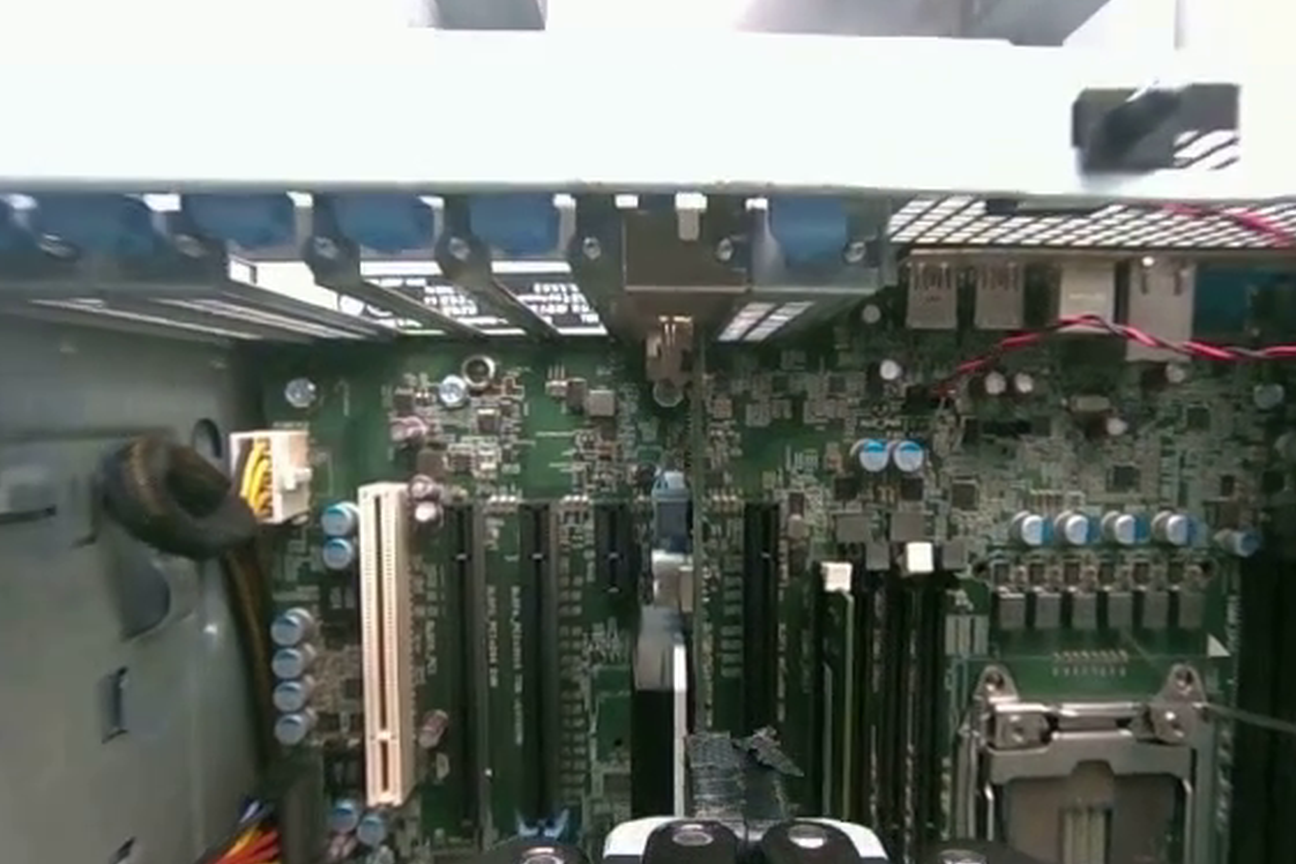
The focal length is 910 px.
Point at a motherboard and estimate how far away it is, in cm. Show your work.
Location: (920, 562)
Endpoints: (273, 576), (1238, 588)
Apparent size = √((1238 − 273)² + (588 − 576)²) = 965 px
Actual size ≈ 27.3 cm
Distance from the camera = focal length × actual size ÷ apparent size = 910 × 27.3 ÷ 965 = 25.7 cm
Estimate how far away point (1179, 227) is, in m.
0.196
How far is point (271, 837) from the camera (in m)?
0.230
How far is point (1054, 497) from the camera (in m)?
0.256
